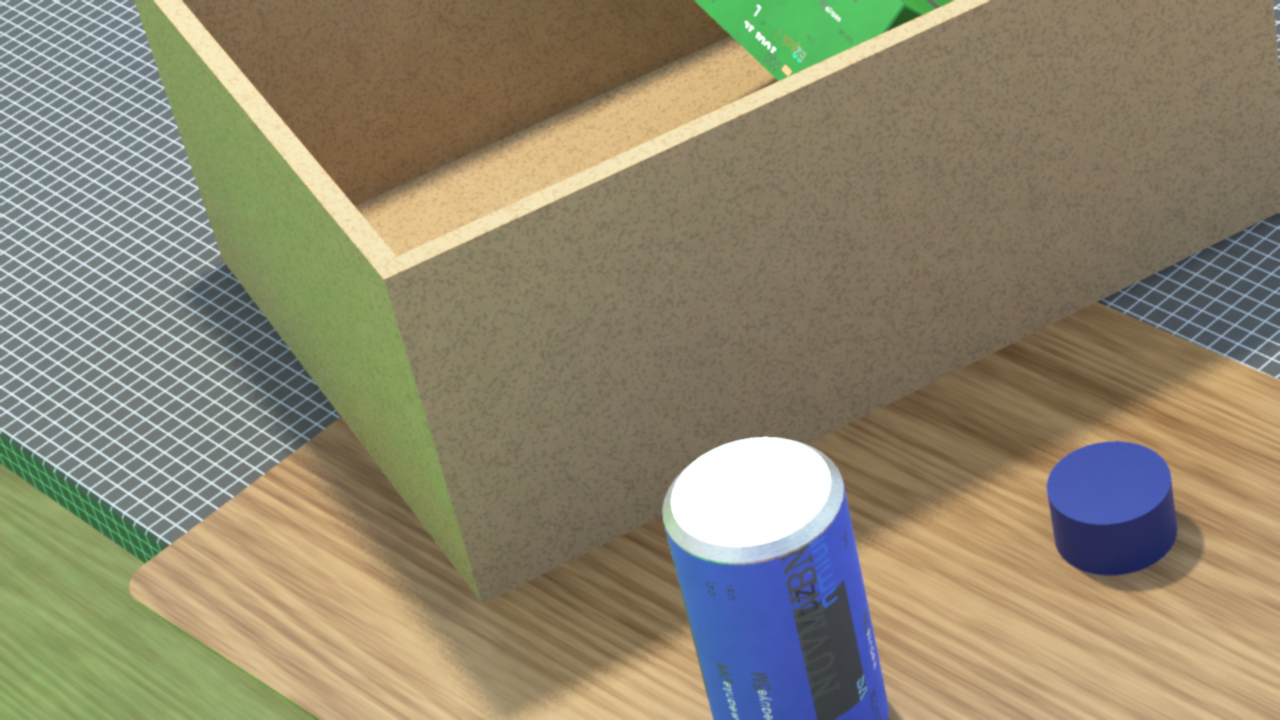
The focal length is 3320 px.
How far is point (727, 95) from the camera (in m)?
1.60
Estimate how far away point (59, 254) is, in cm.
161.0
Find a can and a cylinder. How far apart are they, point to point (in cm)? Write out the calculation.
Can: at (774, 585), depth ≈ 117.3 cm
Cylinder: at (1112, 508), depth ≈ 128.5 cm
Difference in the image plane ≈ 13.7 cm
Depth difference = 128.5 − 117.3 = 11.2 cm
Total distance = √(difference in the image plane² + depth difference²) = √(13.7² + 11.2²) = 17.7 cm
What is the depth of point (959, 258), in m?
1.38
